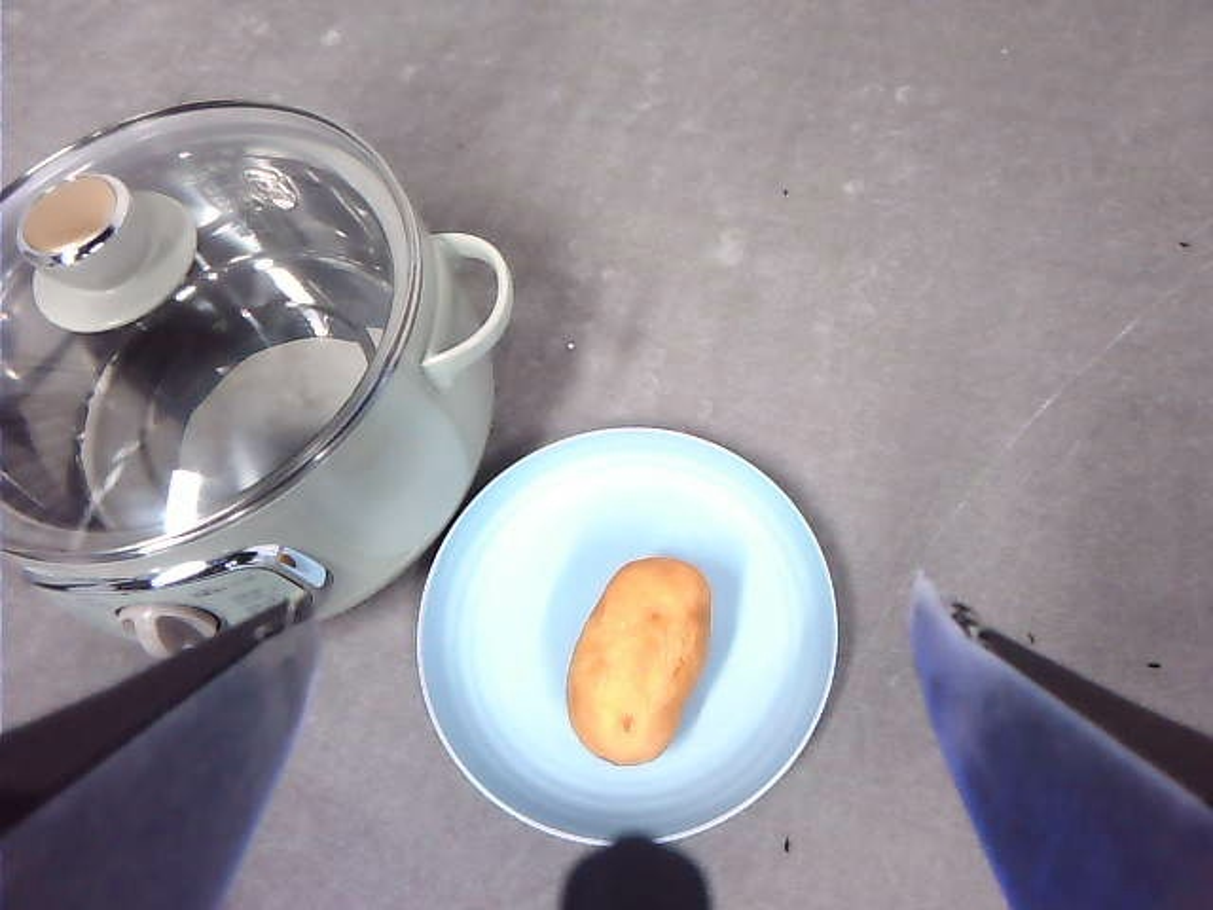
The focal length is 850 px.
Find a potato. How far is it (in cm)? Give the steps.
Location: (641, 645)
Edges: (599, 754), (679, 561)
Span in the image = √((679 - 599)² + (754 - 561)²) = 209 px
True span ≈ 9.0 cm
Depth = focal length · true span / span in the image = 850 · 9.0 / 209 = 36.6 cm
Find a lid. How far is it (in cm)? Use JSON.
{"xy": [213, 260], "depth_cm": 46.2}
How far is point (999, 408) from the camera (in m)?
0.46
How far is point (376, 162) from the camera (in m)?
0.40
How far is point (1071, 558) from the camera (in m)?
0.42
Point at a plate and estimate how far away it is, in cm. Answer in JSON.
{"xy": [599, 501], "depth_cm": 45.3}
